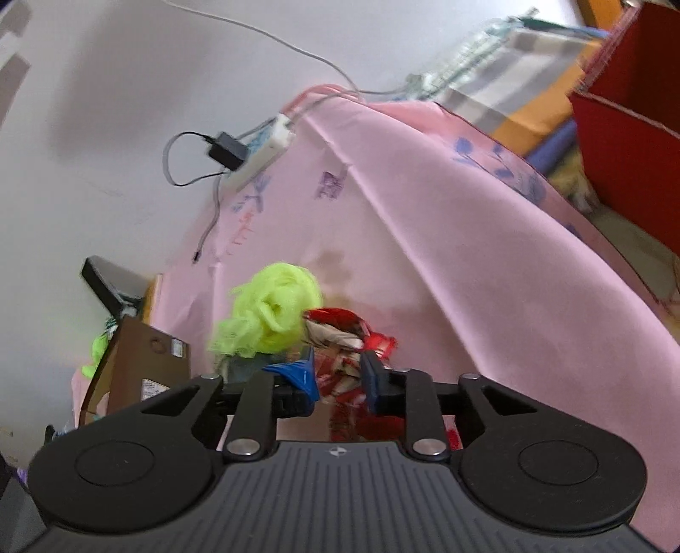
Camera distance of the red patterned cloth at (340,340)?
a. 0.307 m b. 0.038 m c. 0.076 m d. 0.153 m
d. 0.153 m
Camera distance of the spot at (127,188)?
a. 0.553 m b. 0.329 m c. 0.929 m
a. 0.553 m
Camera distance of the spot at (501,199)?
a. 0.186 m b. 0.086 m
a. 0.186 m
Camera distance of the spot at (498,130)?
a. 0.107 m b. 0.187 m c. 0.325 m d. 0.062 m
c. 0.325 m
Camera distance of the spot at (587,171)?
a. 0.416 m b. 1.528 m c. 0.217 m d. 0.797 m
c. 0.217 m
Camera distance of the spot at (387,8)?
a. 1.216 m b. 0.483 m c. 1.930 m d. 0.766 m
b. 0.483 m
